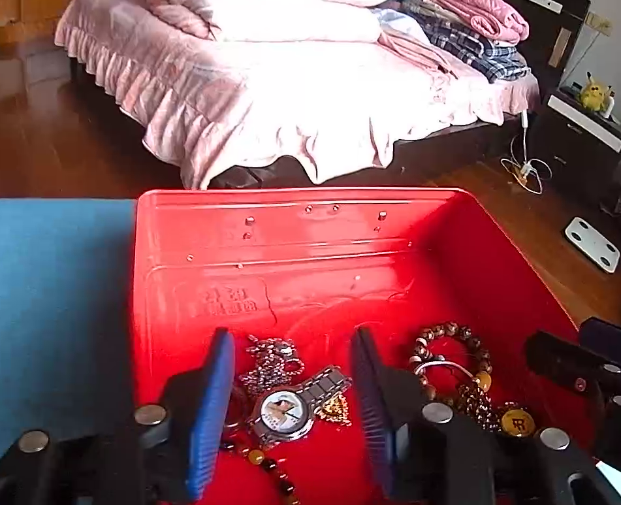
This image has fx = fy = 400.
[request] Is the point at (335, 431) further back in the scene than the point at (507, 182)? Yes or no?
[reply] No.
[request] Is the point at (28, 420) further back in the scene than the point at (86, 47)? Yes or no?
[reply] No.
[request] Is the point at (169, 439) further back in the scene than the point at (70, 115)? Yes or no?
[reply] No.
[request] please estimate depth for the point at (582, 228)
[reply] Seen from the camera, the point at (582, 228) lies at a depth of 1.54 m.
